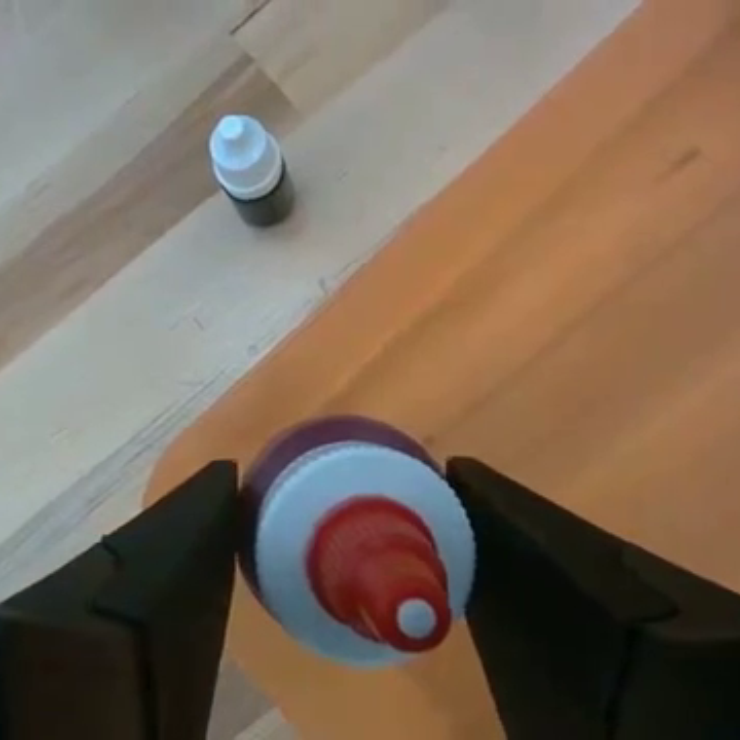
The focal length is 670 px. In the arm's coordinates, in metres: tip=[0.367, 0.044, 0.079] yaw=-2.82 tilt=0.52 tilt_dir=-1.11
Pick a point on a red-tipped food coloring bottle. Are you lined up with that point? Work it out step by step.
Red-tipped food coloring bottle: pixel (354, 543)
Going straight down, the gripper lands at: (347, 493)
Offset right in the image ≈ 0.000 m
Offset up in the image ≈ -0.005 m
Image right, in the arm's axes = (cos(yaw), sin(yaw)) = (cos(-2.82), sin(-2.82)) = (-0.949, -0.316)
Image up, in the arm's axes = (-sin(yaw), cos(yaw)) = (0.316, -0.949)
Move = offset right × image right + offset up × image up = 0.000 × (-0.949, -0.316) + (-0.005) × (0.316, -0.949) = (-0.002, 0.005) m
Target = tip + move = (0.367, 0.044) + (-0.002, 0.005) = (0.365, 0.049) m
Distance to move = √((-0.002)² + 0.005²) = 0.005 m
Lined up (within 0.02 m)? 0.005 < 0.02, so yes
